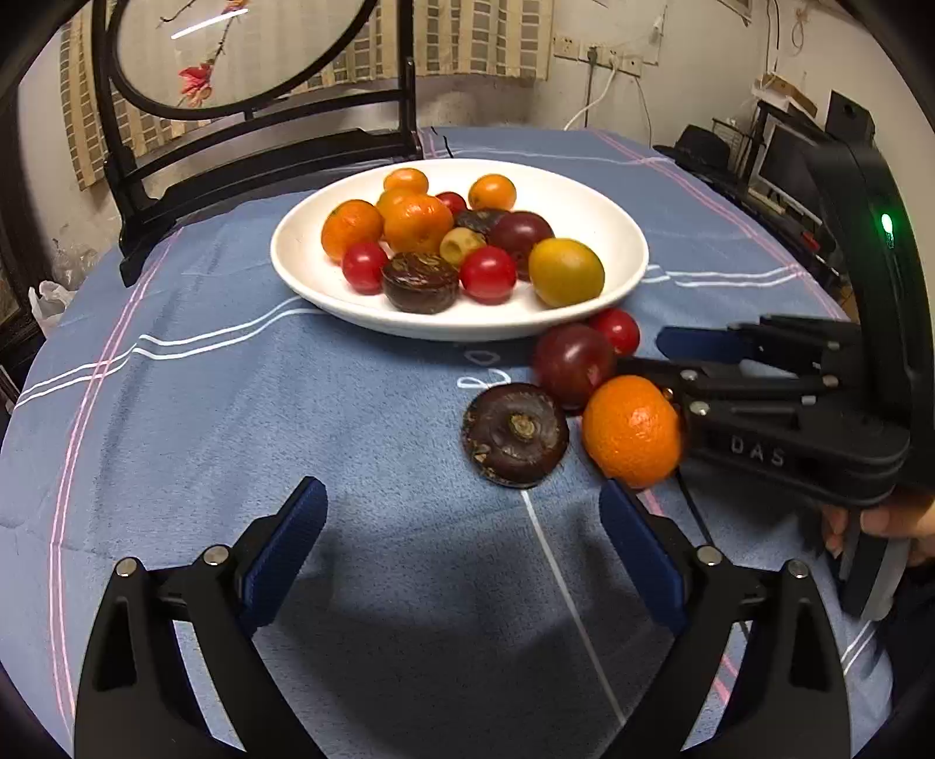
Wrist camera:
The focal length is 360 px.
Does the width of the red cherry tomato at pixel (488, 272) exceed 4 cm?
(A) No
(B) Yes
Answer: A
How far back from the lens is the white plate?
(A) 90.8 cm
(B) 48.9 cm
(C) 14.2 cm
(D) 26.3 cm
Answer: D
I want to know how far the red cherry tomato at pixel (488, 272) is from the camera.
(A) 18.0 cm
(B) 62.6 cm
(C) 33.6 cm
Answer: A
